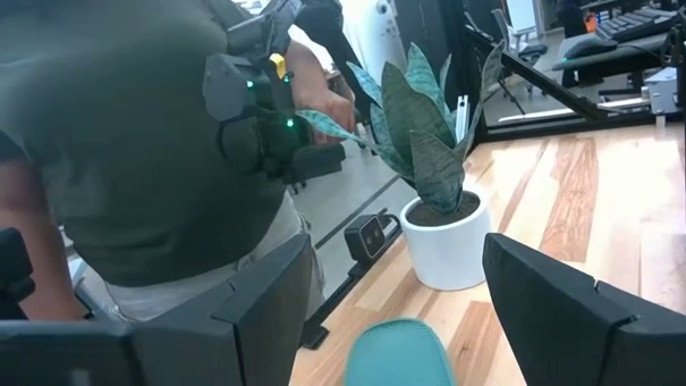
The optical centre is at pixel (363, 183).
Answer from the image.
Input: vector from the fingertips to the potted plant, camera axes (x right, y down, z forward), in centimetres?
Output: (3.8, -4.9, 21.2)
